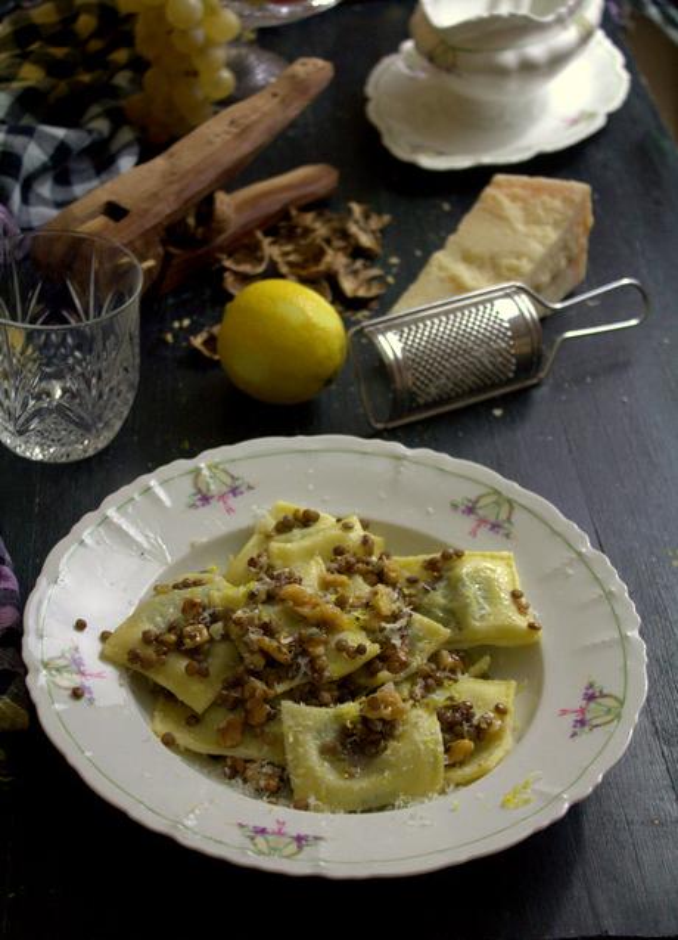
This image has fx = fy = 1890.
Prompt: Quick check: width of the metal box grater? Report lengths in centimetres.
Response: 5.1 centimetres.

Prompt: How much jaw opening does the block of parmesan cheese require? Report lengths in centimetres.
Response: 6.8 centimetres.

